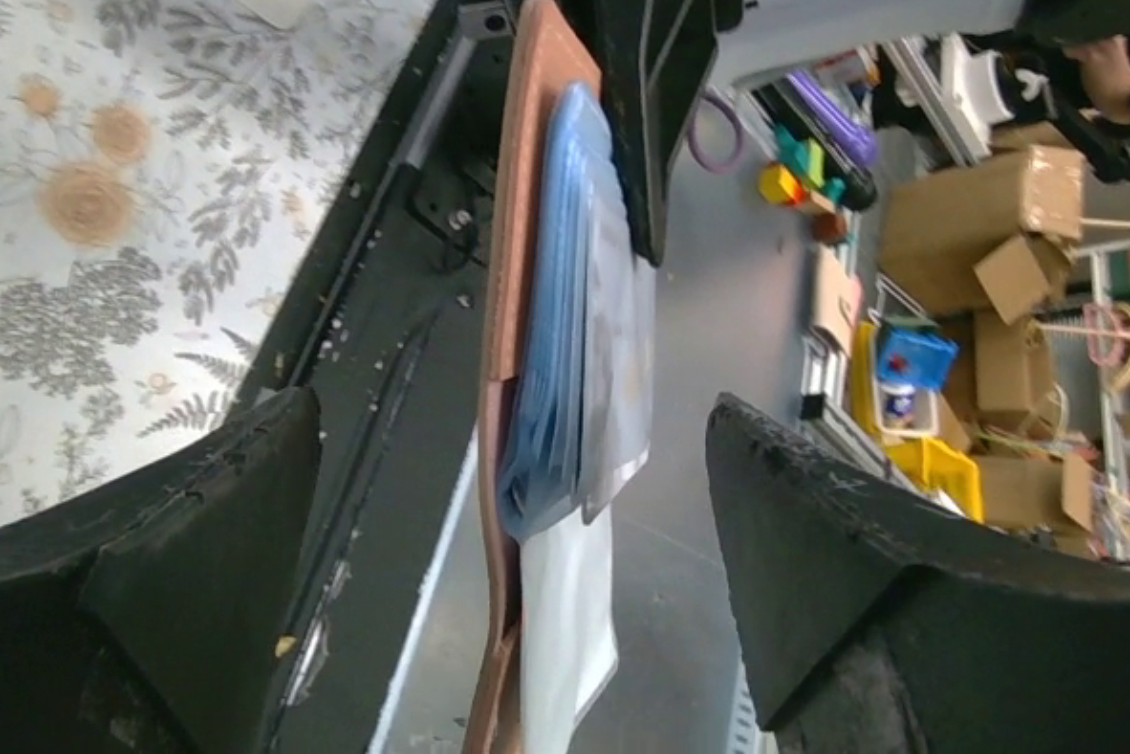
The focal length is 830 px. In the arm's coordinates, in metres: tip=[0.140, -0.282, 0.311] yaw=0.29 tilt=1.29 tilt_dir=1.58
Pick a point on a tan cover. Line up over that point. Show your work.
Tan cover: at (557, 64)
Going straight down, the gripper lands at: (506, 407)
Offset right in the picture ≈ -0.016 m, ignoring height (the point only appears right of the landing spot because of the viewpoint)
Offset up in the picture ≈ 0.051 m
Picture right, in the arm's axes = (cos(yaw), sin(yaw)) = (cos(0.29), sin(0.29)) = (0.958, 0.286)
Picture up, in the arm's axes = (-sin(yaw), cos(yaw)) = (-0.286, 0.958)
Move = offset right × picture right + offset up × picture up = -0.016 × (0.958, 0.286) + 0.051 × (-0.286, 0.958) = (-0.030, 0.044) m
Goal = tip + move = (0.140, -0.282) + (-0.030, 0.044) = (0.110, -0.238) m
Length of the move = √((-0.030)² + 0.044²) = 0.053 m
Lined up before moving (within 0.02 m)? 0.053 ≥ 0.02, so no
